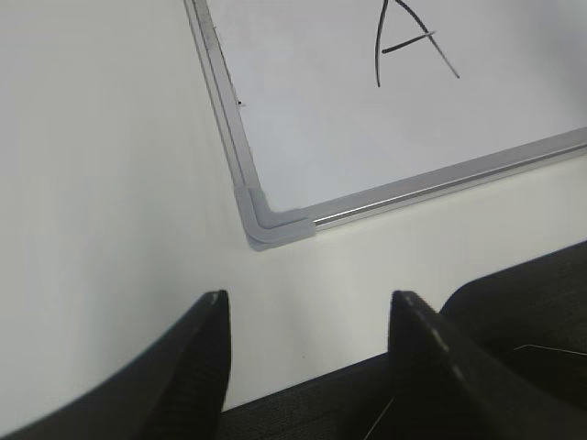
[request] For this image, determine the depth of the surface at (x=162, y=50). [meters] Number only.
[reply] 0.369
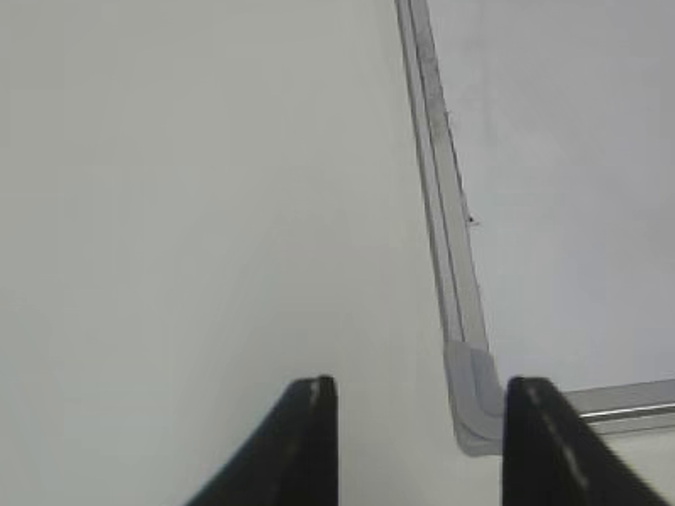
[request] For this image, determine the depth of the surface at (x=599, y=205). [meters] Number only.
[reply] 0.399
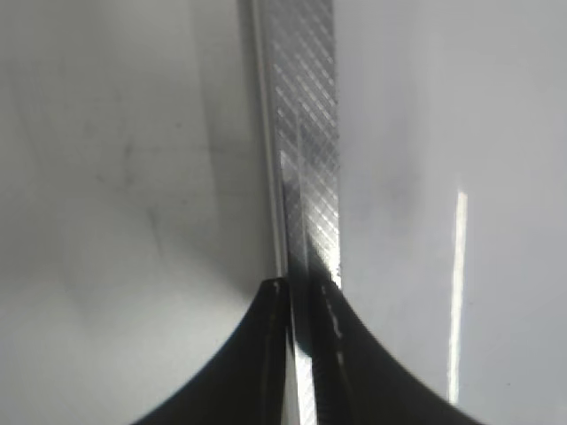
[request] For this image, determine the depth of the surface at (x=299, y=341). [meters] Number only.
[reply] 0.115
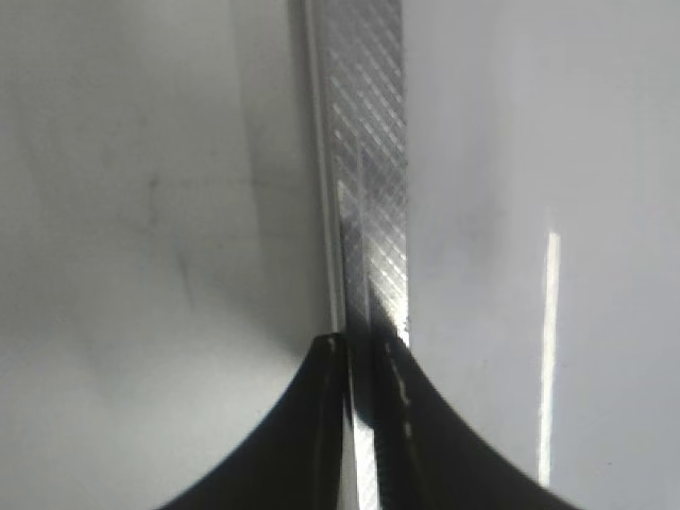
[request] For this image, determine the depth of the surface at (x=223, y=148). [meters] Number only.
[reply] 0.105
